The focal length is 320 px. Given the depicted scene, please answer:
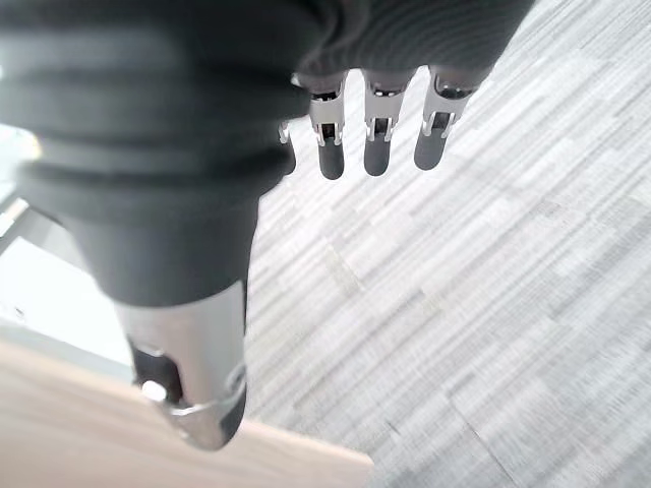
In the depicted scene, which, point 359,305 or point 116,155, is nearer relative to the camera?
point 116,155

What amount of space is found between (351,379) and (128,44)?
72.5 centimetres

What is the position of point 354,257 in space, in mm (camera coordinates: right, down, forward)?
(118, -6, 856)

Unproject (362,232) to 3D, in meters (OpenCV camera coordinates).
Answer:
(0.143, -0.075, 0.876)

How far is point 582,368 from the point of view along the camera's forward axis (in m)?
0.475

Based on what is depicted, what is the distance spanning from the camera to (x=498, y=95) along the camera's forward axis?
2.635 ft

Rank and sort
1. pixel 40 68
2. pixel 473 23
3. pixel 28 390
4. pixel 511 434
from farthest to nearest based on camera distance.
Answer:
pixel 511 434, pixel 28 390, pixel 473 23, pixel 40 68

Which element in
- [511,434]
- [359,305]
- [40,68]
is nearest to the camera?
[40,68]

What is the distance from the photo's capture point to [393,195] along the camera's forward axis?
86.4 centimetres

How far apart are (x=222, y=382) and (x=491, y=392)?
0.584 meters

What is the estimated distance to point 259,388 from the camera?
852mm

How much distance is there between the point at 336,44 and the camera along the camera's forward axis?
0.067 metres

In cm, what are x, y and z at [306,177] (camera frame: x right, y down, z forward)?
(-1.3, -29.4, 114.4)

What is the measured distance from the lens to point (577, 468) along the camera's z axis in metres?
0.431

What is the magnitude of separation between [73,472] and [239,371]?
19.8 cm

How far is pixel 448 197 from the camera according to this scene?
2.477 ft

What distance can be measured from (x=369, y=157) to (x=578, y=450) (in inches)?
20.78

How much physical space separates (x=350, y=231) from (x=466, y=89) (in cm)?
78.2

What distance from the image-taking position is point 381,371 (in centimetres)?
66.3

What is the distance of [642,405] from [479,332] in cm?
22.1

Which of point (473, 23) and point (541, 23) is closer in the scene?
point (473, 23)

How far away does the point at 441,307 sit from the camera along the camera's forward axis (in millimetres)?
648

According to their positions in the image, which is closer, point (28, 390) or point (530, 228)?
point (28, 390)
